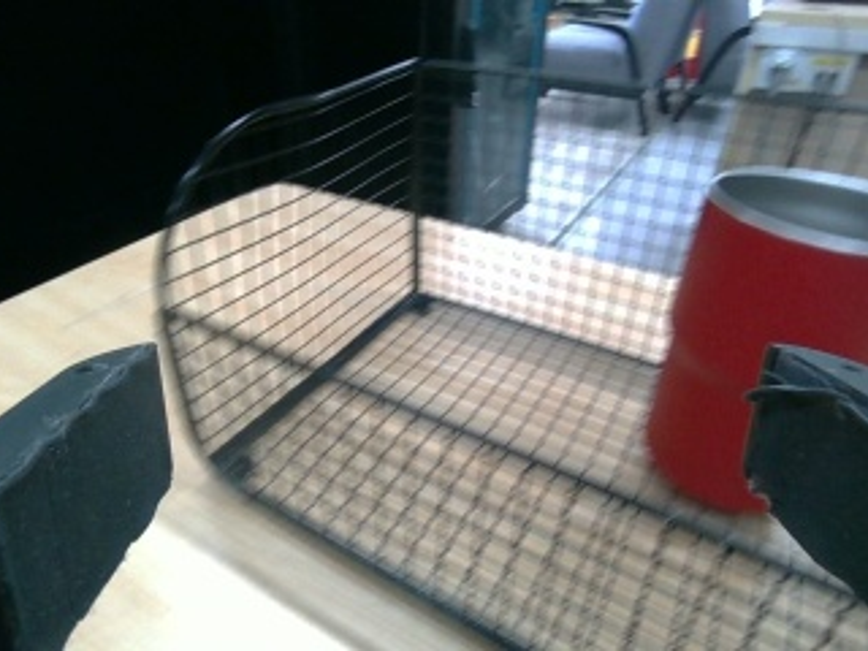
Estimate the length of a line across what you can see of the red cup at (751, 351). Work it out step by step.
Actual size ≈ 15.0 cm
Opposite edges: (667, 477), (866, 183)
Size in the image = √((866 - 667)² + (477 - 183)²) = 355 px
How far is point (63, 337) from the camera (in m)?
0.395
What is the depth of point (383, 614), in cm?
23.3
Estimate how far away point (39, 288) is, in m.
0.449
